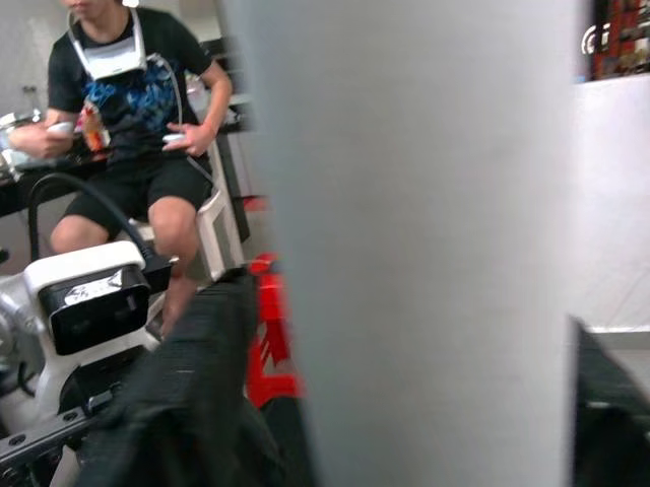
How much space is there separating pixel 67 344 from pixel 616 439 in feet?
0.722

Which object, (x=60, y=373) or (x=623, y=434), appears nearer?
(x=623, y=434)

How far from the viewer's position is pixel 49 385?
206mm

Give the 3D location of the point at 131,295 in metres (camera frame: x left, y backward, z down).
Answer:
(0.096, -0.203, 0.029)

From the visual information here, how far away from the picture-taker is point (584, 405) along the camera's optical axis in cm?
6.1

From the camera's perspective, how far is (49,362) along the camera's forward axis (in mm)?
201

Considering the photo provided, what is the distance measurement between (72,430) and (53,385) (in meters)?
0.039

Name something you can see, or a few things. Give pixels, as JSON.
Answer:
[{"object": "seated person", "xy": [133, 101]}, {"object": "leg", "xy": [406, 245]}]

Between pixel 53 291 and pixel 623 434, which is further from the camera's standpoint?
pixel 53 291

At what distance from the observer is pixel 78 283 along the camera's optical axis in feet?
0.652

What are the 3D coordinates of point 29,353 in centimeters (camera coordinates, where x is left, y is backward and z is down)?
(15.0, -20.7, 5.9)

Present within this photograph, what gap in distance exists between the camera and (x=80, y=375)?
0.670 feet

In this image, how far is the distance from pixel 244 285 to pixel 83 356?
16.1 cm

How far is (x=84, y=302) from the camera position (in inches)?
7.57

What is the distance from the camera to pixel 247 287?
0.098 m

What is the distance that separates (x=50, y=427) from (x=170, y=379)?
0.534 ft

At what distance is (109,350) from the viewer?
21.6 centimetres
